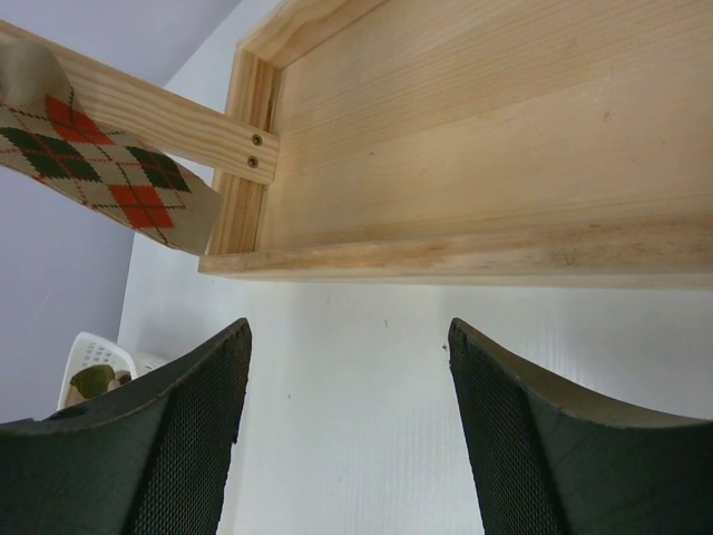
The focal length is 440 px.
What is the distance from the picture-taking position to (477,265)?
18.5cm

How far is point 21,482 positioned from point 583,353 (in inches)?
7.91

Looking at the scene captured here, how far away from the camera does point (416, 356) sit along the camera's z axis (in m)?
0.263

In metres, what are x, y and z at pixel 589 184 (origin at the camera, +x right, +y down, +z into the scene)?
(0.108, -0.039, 0.199)

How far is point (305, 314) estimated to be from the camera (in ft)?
1.164

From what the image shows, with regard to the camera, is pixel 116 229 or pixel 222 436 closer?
pixel 222 436

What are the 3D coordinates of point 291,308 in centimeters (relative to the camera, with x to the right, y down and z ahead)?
(-5.4, 3.4, 37.3)

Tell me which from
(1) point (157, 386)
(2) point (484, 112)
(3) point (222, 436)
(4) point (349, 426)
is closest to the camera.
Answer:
(1) point (157, 386)

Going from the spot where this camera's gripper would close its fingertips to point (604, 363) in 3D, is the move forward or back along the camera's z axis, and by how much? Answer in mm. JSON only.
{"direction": "forward", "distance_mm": 37}

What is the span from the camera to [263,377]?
386 mm

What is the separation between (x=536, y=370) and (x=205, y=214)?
0.309 meters

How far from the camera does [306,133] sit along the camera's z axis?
1.287ft

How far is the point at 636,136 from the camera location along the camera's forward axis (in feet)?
0.617

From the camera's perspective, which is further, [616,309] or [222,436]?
[616,309]

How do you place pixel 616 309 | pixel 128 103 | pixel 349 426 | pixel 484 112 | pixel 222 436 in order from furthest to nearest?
1. pixel 128 103
2. pixel 349 426
3. pixel 484 112
4. pixel 616 309
5. pixel 222 436

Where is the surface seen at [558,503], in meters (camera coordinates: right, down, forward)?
(0.033, 0.038, 0.070)

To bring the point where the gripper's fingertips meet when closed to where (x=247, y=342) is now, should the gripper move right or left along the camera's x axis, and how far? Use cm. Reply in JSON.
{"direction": "left", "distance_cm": 3.4}

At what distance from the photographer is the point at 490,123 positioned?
246 millimetres

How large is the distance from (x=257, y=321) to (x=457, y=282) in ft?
0.752

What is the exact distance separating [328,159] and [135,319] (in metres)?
0.504

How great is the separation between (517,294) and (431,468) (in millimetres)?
108

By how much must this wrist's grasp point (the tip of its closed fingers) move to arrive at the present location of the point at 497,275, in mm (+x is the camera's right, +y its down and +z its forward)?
(64, -18, 41)

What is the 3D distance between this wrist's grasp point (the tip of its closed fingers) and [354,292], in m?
0.166

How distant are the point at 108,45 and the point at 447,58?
0.710m

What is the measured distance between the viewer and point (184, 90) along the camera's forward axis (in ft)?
2.328

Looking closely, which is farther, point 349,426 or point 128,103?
point 128,103

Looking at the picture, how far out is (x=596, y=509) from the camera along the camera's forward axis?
0.207 ft
